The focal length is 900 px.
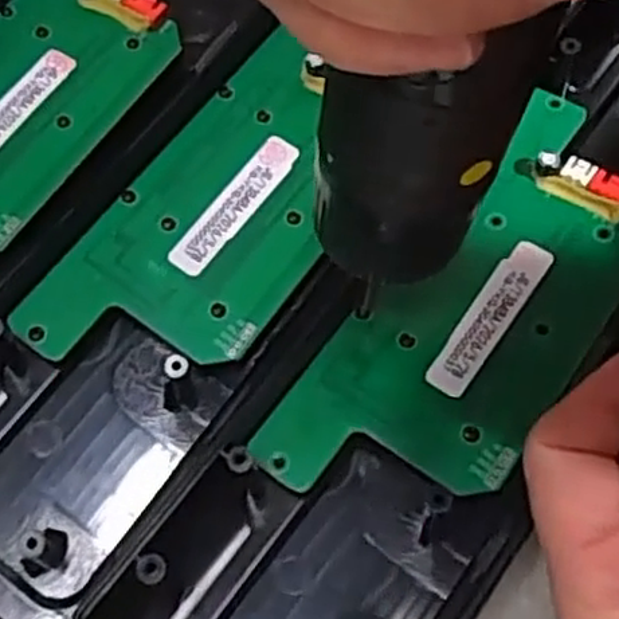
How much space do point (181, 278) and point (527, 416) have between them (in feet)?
0.307

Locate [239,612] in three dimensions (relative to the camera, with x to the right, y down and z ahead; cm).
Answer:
(-1.6, 7.0, 21.3)

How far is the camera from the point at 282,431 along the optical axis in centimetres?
22.5

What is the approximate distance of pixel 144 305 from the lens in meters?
0.233

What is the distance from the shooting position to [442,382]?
229 mm

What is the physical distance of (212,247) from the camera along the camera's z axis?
239 millimetres

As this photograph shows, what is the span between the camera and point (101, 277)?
0.771 ft

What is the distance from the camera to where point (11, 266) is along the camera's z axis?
0.766 ft

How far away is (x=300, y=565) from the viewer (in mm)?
218

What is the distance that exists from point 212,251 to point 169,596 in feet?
0.283

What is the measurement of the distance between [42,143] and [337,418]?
0.372ft

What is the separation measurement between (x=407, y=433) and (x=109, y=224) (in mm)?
96

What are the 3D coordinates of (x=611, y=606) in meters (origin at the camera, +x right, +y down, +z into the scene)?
(0.057, 0.056, 0.179)

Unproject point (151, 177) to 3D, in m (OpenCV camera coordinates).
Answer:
(-0.044, -0.037, 0.246)

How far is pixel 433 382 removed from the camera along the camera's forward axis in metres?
0.229

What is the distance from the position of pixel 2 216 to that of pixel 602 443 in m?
0.161

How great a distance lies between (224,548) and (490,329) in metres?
0.086

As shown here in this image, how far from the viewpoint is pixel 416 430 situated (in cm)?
22.4
